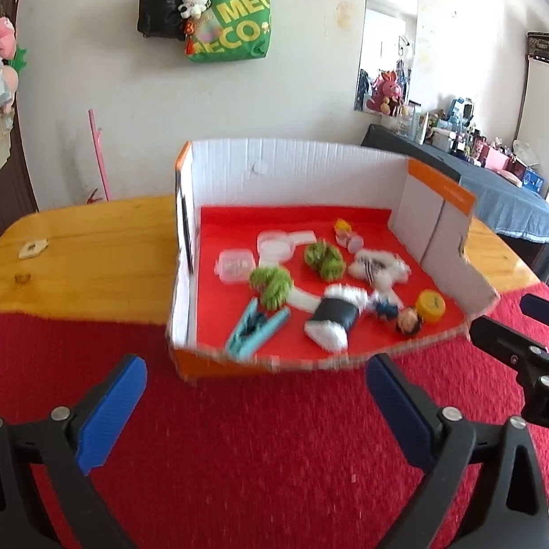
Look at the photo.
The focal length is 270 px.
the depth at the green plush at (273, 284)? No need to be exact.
The depth is 9 inches.

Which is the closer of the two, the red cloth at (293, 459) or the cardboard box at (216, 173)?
That would be the red cloth.

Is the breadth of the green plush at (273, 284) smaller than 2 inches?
Yep

